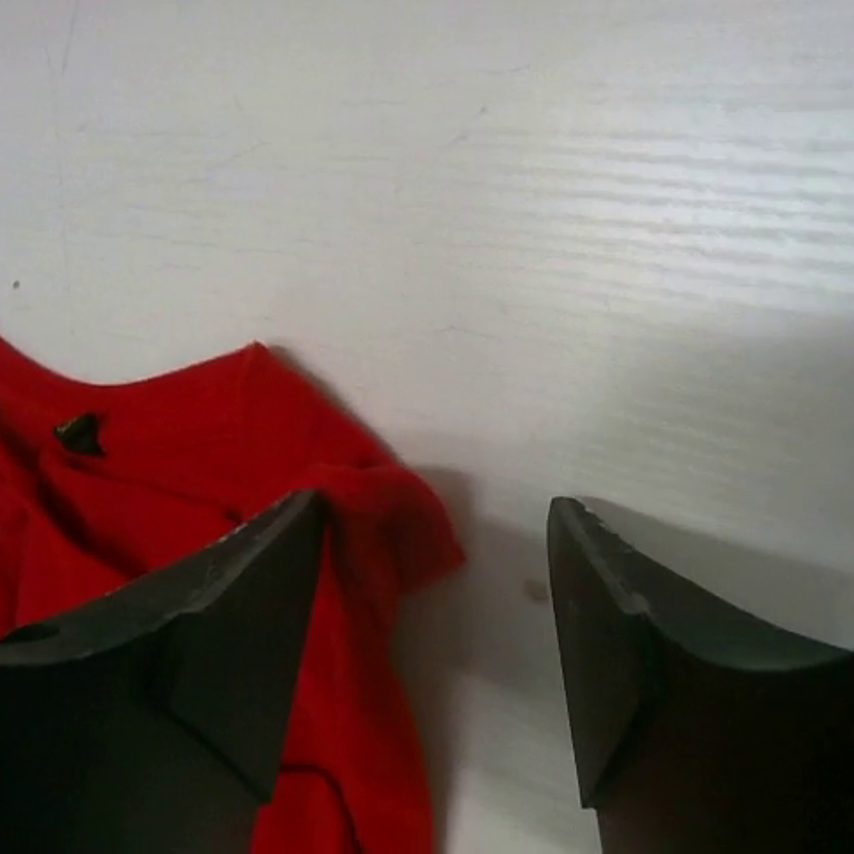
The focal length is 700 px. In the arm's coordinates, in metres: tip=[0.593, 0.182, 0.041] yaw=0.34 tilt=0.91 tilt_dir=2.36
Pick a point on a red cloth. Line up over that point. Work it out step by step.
Red cloth: pixel (31, 525)
Where the gripper would land: (469, 502)
Error right in the picture ≈ -0.159 m
Error up in the picture ≈ -0.022 m
Picture right, in the arm's axes = (cos(yaw), sin(yaw)) = (cos(0.34), sin(0.34)) = (0.943, 0.333)
Picture up, in the arm's axes = (-sin(yaw), cos(yaw)) = (-0.333, 0.943)
Move = error right × picture right + error up × picture up = -0.159 × (0.943, 0.333) + (-0.022) × (-0.333, 0.943) = (-0.143, -0.074) m
Target = tip + move = (0.593, 0.182) + (-0.143, -0.074) = (0.450, 0.108) m
Distance to move = √((-0.143)² + (-0.074)²) = 0.161 m
Already lined up (within 0.02 m)? 0.161 ≥ 0.02, so no
